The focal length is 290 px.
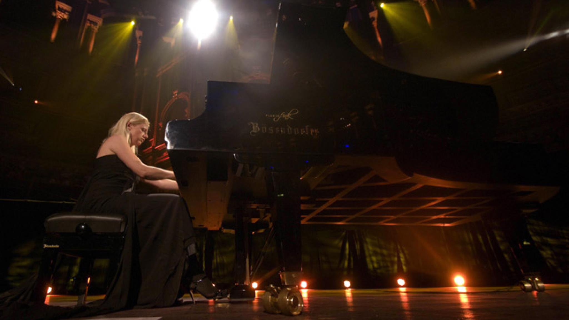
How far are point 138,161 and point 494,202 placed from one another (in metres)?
2.99

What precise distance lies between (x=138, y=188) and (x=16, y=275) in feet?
7.53

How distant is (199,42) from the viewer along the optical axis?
850 cm

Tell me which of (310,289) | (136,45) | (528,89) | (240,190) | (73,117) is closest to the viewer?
(240,190)

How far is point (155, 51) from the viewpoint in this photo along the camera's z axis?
873 centimetres

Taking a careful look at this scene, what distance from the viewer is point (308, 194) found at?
2.34 metres

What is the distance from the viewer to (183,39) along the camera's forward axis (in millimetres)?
8703

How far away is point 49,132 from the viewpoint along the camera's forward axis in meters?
6.31

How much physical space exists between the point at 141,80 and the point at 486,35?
8470 mm

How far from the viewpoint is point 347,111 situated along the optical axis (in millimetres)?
1715

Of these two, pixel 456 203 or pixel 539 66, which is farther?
pixel 539 66

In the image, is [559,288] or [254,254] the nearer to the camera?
[559,288]

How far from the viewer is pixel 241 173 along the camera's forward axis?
191 centimetres

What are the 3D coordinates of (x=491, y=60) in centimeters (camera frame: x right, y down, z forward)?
(424, -204, 597)

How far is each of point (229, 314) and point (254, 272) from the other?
1.50 meters

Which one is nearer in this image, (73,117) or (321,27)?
(321,27)

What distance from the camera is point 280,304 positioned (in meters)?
1.05

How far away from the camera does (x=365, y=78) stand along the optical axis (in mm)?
1910

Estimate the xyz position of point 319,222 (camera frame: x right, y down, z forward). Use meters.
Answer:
(0.41, 0.74, 3.45)

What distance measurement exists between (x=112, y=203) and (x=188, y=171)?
42 centimetres

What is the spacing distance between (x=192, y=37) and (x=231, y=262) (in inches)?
267

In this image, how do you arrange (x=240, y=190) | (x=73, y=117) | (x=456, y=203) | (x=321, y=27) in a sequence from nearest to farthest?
(x=321, y=27)
(x=240, y=190)
(x=456, y=203)
(x=73, y=117)

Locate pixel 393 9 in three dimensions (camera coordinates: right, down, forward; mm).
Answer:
(2916, -4016, 7801)
